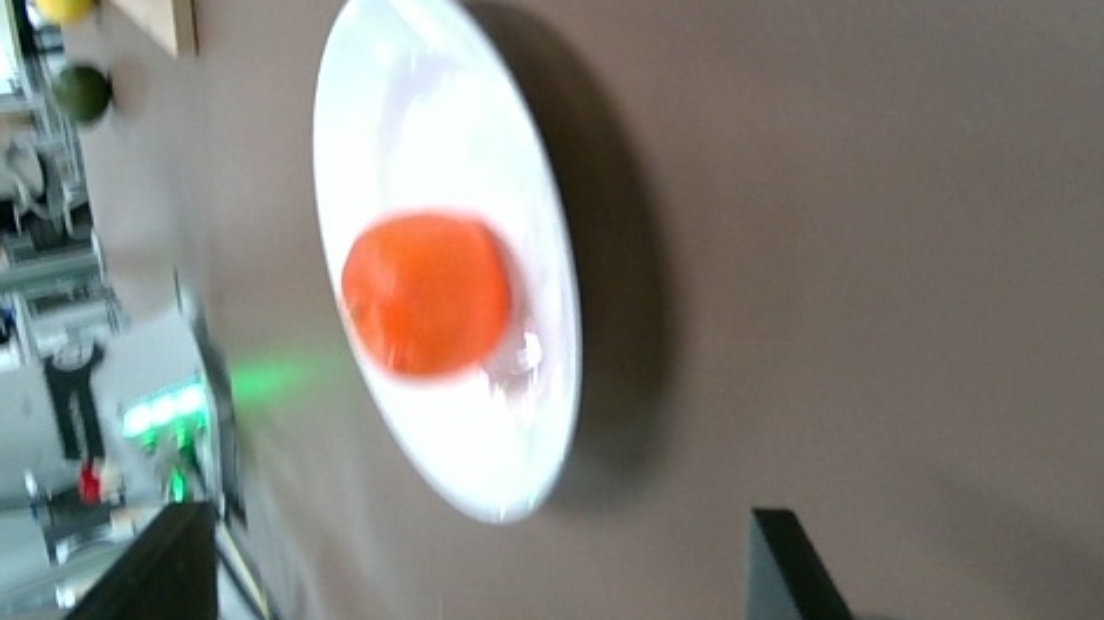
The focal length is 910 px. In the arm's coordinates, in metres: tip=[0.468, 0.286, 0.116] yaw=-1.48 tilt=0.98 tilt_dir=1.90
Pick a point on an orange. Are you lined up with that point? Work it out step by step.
Orange: at (426, 286)
Where the gripper would land if it went straight down: (903, 337)
Offset right in the image ≈ -0.183 m
Offset up in the image ≈ -0.039 m (as if seen from straight overhead; perspective puts the point's pixel above the landing spot)
Image right, in the arm's axes = (cos(yaw), sin(yaw)) = (cos(-1.48), sin(-1.48)) = (0.091, -0.996)
Image up, in the arm's axes = (-sin(yaw), cos(yaw)) = (0.996, 0.091)
Move = offset right × image right + offset up × image up = -0.183 × (0.091, -0.996) + (-0.039) × (0.996, 0.091) = (-0.055, 0.179) m
Target = tip + move = (0.468, 0.286) + (-0.055, 0.179) = (0.413, 0.465) m
Distance to move = √((-0.055)² + 0.179²) = 0.187 m
Lined up (within 0.02 m)? 0.187 ≥ 0.02, so no
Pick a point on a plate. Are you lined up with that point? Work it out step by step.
Plate: at (426, 125)
Where the gripper would land if it went straight down: (903, 337)
Offset right in the image ≈ -0.239 m
Offset up in the image ≈ 0.013 m
Image right, in the arm's axes = (cos(yaw), sin(yaw)) = (cos(-1.48), sin(-1.48)) = (0.091, -0.996)
Image up, in the arm's axes = (-sin(yaw), cos(yaw)) = (0.996, 0.091)
Move = offset right × image right + offset up × image up = -0.239 × (0.091, -0.996) + 0.013 × (0.996, 0.091) = (-0.009, 0.239) m
Target = tip + move = (0.468, 0.286) + (-0.009, 0.239) = (0.459, 0.525) m
Distance to move = √((-0.009)² + 0.239²) = 0.239 m
Lined up (within 0.02 m)? 0.239 ≥ 0.02, so no
